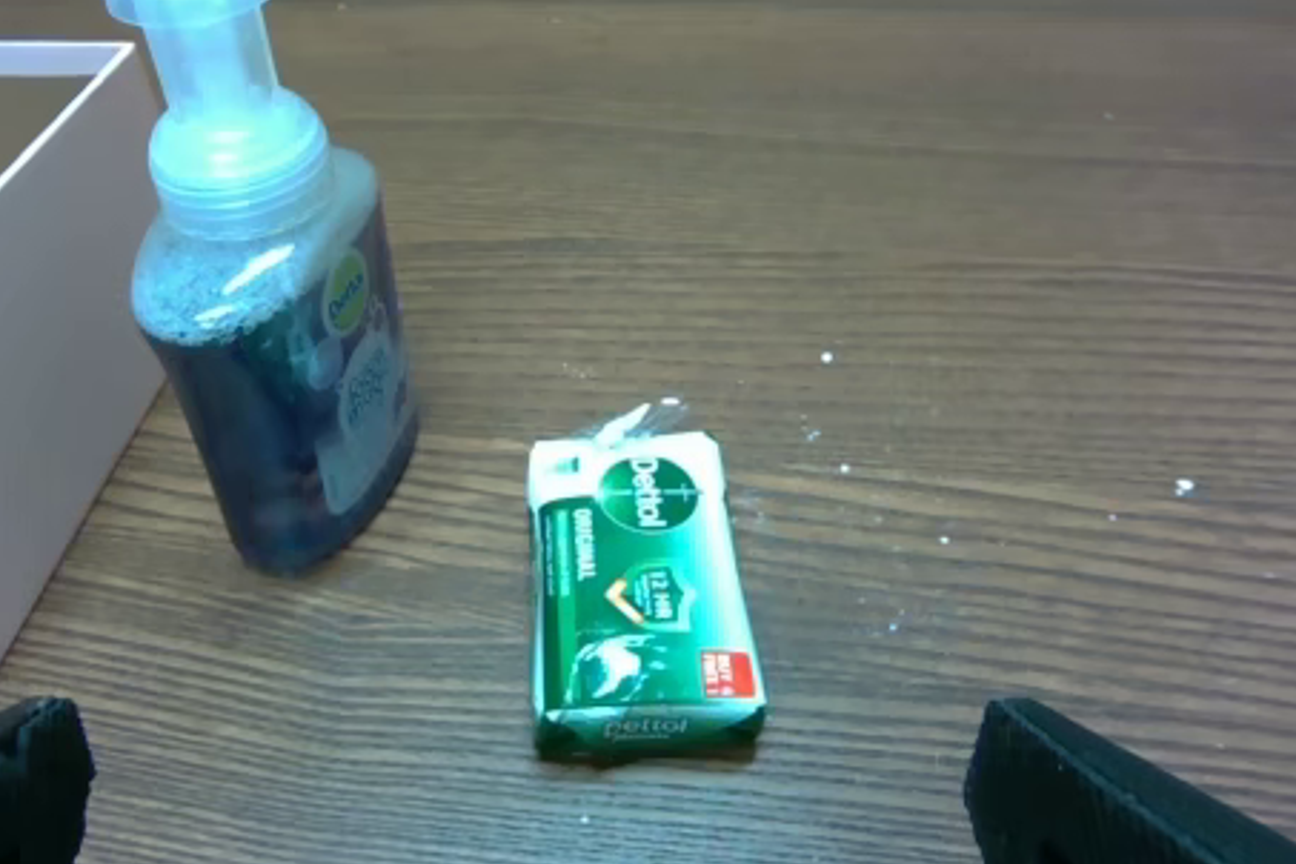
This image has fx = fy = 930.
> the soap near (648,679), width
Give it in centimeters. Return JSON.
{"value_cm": 5.1}
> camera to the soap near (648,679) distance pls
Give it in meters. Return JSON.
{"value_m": 0.220}
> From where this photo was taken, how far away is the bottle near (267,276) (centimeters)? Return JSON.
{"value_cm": 22.1}
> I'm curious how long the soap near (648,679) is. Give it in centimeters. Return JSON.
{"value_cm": 8.7}
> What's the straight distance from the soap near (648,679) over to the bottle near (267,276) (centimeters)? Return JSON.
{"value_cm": 13.2}
